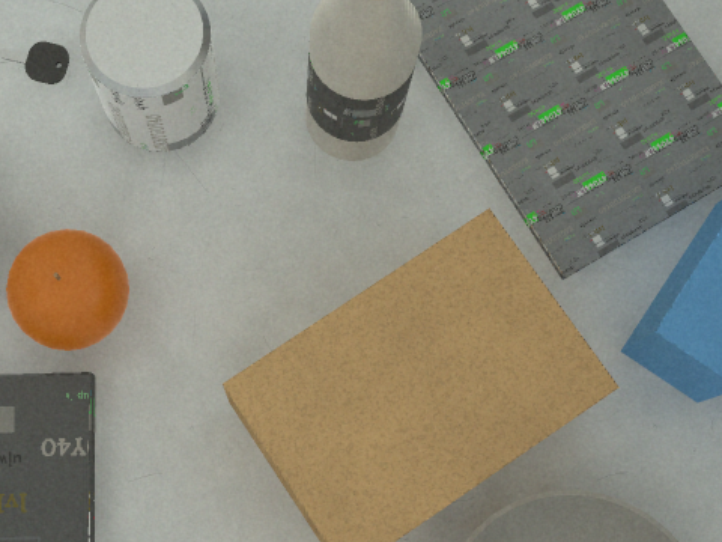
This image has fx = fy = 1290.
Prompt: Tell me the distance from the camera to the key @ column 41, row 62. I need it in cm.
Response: Depth: 81.3 cm.

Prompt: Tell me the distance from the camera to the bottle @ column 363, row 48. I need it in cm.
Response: Depth: 65.6 cm.

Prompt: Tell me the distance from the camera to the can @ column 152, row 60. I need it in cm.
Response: Depth: 70.6 cm.

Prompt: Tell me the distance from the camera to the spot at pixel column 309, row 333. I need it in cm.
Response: Depth: 69.1 cm.

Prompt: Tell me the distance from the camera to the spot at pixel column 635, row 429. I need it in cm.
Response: Depth: 79.1 cm.

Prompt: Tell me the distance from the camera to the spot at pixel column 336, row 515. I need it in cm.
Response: Depth: 67.2 cm.

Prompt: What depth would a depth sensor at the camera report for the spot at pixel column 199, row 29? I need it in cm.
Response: It's about 71.1 cm away.

